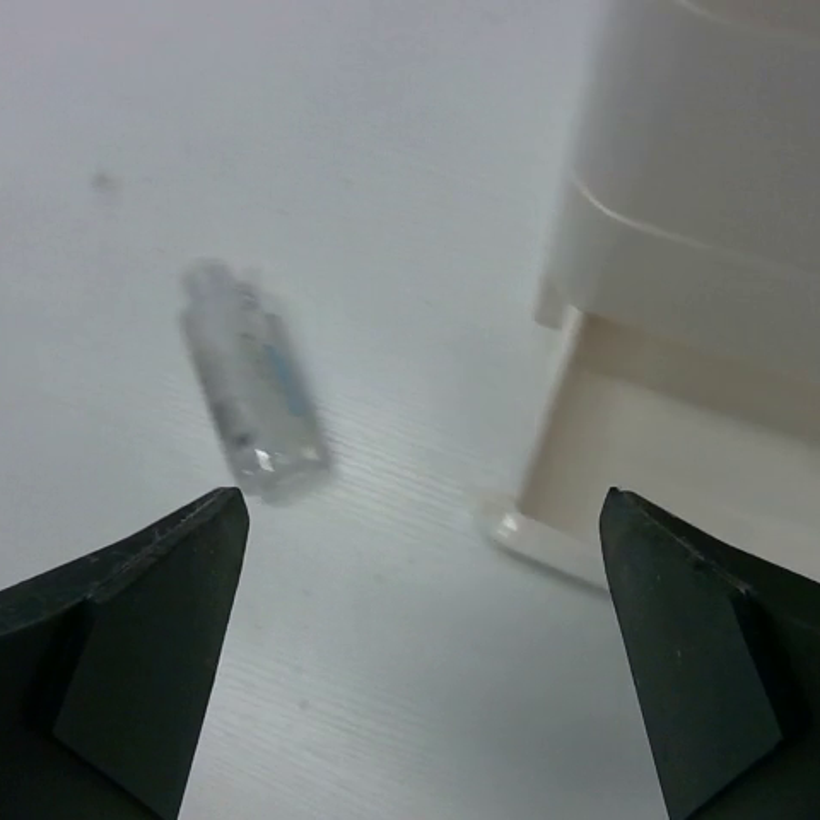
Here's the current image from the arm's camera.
How far apart sideways are the gripper tips and the box at (767, 240), and in what direction (centimeters)? No need to be exact. Just the number. Use signs: + is right.
+9
